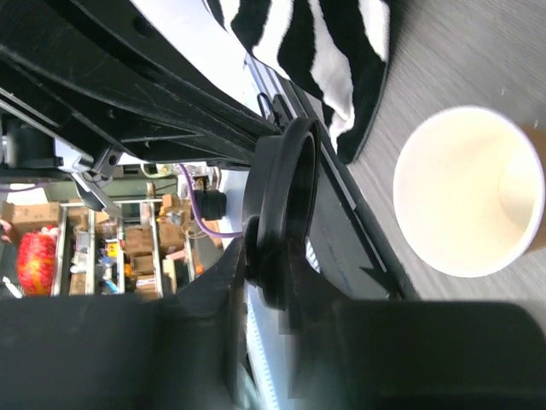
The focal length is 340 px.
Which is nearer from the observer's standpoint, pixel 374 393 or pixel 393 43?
pixel 374 393

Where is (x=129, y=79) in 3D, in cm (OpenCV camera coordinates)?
(-6.0, -5.2, 13.8)

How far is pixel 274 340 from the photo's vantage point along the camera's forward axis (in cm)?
68.8

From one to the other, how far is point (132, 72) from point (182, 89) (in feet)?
0.070

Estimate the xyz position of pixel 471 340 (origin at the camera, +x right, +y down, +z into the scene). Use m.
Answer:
(0.019, 0.013, 0.032)

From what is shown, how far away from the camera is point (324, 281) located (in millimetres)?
93

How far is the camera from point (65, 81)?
125 mm

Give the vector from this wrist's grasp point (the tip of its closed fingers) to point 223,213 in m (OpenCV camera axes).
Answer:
(-0.143, 0.006, 0.804)

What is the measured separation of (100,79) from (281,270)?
0.104 m

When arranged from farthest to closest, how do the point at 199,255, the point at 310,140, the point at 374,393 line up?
1. the point at 199,255
2. the point at 310,140
3. the point at 374,393

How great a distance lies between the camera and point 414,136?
199 millimetres

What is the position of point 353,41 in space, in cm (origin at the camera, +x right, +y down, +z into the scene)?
(8.2, -16.8, 34.2)

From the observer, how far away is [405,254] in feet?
1.099

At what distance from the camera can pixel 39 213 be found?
3.891 m

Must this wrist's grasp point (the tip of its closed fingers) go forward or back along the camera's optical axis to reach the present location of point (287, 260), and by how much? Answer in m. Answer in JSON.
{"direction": "back", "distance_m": 0.037}

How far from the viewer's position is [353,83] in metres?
0.371

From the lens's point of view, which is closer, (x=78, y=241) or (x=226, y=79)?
(x=226, y=79)

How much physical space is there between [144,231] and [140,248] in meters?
0.237

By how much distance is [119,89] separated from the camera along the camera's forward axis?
13.6cm

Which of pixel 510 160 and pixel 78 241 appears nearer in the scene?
pixel 510 160

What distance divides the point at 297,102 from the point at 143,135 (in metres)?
0.401

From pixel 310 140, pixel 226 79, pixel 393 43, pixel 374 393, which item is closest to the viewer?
pixel 374 393

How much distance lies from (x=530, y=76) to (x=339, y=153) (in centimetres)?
20.9

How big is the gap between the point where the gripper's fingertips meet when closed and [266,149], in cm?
4.3

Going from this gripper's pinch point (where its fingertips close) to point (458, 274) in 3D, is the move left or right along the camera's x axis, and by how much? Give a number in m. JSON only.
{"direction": "right", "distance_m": 0.100}

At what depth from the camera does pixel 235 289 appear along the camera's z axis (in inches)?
3.46

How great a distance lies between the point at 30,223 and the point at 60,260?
1.919 ft
